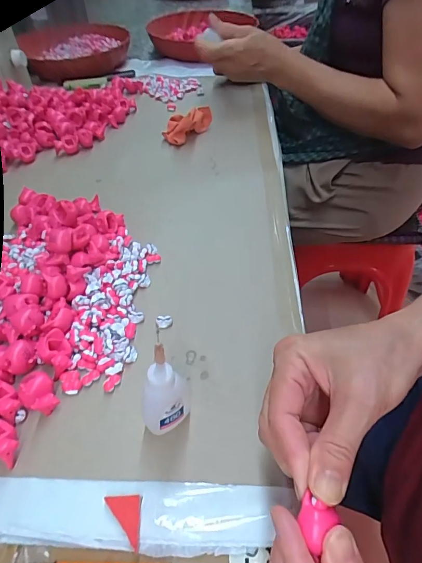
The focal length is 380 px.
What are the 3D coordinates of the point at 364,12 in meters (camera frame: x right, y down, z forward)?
(0.206, -0.360, 0.508)

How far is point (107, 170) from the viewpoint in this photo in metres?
0.492

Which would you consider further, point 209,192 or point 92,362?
point 209,192

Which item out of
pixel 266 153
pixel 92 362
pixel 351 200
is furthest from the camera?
pixel 351 200

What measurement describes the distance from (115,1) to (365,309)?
1.194 m

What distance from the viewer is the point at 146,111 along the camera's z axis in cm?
62.1

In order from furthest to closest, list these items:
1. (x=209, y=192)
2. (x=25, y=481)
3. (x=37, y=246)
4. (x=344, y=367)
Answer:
(x=209, y=192) → (x=37, y=246) → (x=25, y=481) → (x=344, y=367)

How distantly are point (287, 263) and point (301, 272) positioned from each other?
18.07 inches

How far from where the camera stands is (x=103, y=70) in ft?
2.384

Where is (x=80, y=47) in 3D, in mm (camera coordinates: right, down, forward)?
(-272, -485, 787)

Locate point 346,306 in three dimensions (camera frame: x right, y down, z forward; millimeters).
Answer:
(456, 85, 1271)

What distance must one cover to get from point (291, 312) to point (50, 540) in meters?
0.240

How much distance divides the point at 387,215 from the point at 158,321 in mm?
517

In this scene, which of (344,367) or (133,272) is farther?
(133,272)

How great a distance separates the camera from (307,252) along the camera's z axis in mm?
796

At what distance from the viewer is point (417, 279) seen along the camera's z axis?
112.3cm

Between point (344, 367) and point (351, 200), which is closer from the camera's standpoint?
point (344, 367)

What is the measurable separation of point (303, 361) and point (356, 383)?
0.031 m

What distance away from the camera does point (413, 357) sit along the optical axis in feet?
0.697

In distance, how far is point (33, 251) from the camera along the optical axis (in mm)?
374

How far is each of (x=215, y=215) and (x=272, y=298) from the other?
0.446 feet

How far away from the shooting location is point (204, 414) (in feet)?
0.922

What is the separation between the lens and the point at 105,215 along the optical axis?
396 millimetres
